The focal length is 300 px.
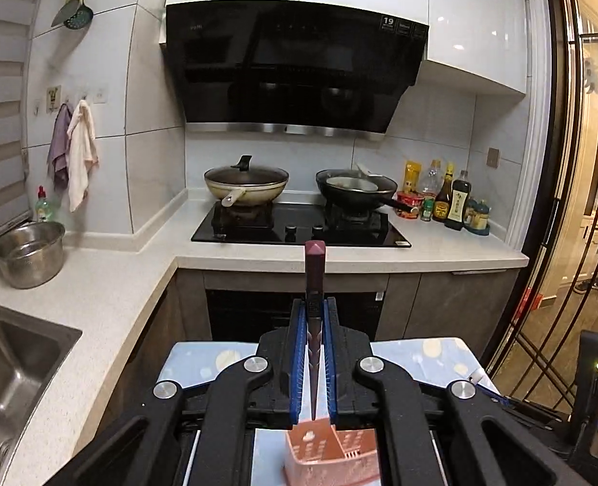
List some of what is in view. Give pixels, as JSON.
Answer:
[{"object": "stove", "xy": [301, 225]}]

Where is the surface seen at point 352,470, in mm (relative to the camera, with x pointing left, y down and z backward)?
(-62, 290, -290)

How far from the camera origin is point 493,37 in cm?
76.7

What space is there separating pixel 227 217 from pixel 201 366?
2.157 ft

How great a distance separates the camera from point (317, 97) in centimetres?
110.1

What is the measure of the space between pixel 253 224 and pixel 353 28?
2.560 feet

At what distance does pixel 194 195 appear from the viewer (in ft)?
4.465

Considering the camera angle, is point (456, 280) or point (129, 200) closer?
point (129, 200)

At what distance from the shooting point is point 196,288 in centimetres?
90.4

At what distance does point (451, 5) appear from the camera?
72.0 centimetres

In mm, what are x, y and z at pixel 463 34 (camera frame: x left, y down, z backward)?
(-605, -769, -770)

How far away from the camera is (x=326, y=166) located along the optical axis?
136.0cm

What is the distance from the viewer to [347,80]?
3.210 feet

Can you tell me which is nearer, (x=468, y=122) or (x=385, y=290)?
(x=385, y=290)

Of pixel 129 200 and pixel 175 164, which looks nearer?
pixel 129 200

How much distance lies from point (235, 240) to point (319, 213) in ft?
1.473

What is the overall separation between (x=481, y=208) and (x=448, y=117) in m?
0.513

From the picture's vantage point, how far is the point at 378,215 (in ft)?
3.936
